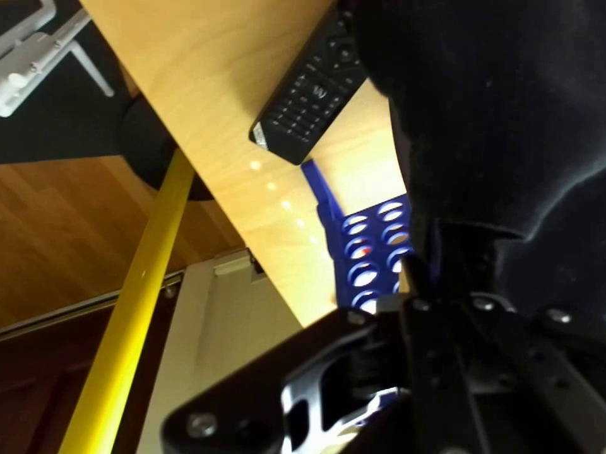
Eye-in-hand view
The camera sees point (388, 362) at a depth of 122 millimetres.
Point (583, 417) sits 73 millimetres from the camera.
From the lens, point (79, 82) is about 1232 millimetres away.
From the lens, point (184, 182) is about 1180 millimetres away.
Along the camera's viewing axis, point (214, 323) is 1440 millimetres out.
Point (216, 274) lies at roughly 1602 millimetres from the camera.
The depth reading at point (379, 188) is 493 millimetres.
